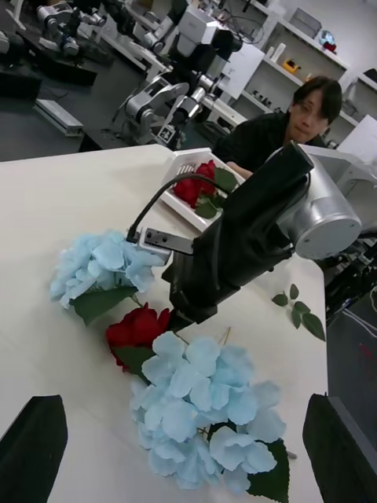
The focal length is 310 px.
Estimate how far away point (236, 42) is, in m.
1.935
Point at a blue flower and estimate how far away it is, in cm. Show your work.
Location: (107, 261)
Endpoints: (55, 275), (154, 254)
Apparent size = sqrt((154 - 55)^2 + (275 - 254)^2) = 101 px
Actual size: about 13.0 cm
Depth = focal length * actual size / apparent size = 310 * 13.0 / 101 = 39.9 cm
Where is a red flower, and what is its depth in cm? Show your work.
Location: (144, 325)
Endpoints: (111, 347), (169, 311)
Apparent size = sqrt((169 - 111)^2 + (347 - 311)^2) = 68 px
Actual size: about 8.3 cm
Depth = focal length * actual size / apparent size = 310 * 8.3 / 68 = 37.8 cm
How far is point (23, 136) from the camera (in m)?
2.156
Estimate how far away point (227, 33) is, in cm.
188.9
